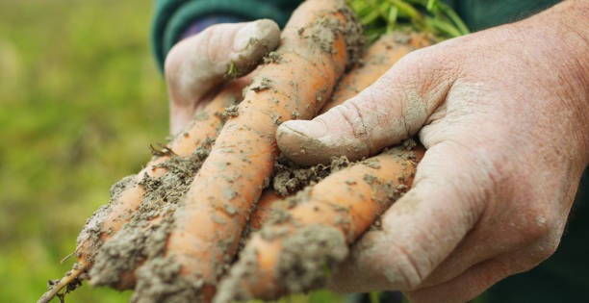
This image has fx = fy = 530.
Q1. distance camera the muddy carrot at (350, 89)
A1. I'd estimate 22.7 cm.

Q2. What's the distance between the muddy carrot at (350, 89) and point (483, 237)?
A2. About 8.5 cm.

Q3. Distance from camera to point (483, 237): does it exceed 7 cm?
A3. Yes

Q4. distance point (320, 16) and point (204, 63)
A4. Roughly 5.6 cm.

Q5. Out of point (204, 63) and point (436, 87), which is closer in?
A5. I'd say point (436, 87).

Q6. Judge whether point (320, 16) lies more than 48 cm away from the camera.
A6. No

